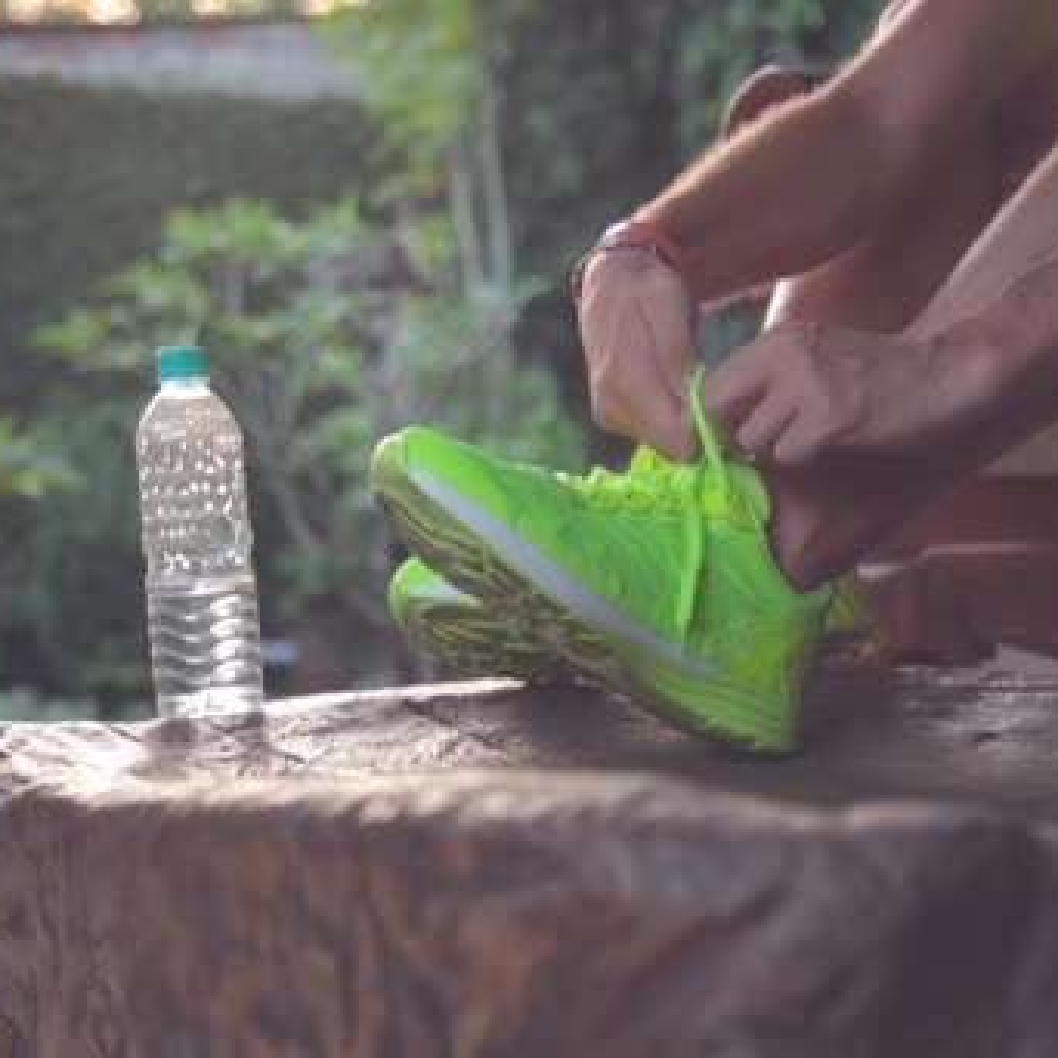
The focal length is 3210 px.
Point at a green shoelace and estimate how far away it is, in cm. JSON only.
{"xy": [666, 496], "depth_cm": 152.7}
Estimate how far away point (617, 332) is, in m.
1.604
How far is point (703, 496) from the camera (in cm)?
151.8
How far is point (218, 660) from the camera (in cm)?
228.8
